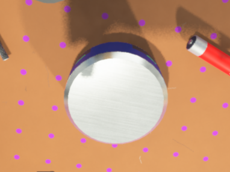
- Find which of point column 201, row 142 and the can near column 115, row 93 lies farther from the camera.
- Point column 201, row 142.
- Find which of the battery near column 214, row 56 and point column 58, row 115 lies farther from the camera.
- Point column 58, row 115.
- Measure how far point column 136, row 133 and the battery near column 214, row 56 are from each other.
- About 9.1 cm.
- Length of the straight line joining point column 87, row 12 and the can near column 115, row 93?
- About 7.1 cm.
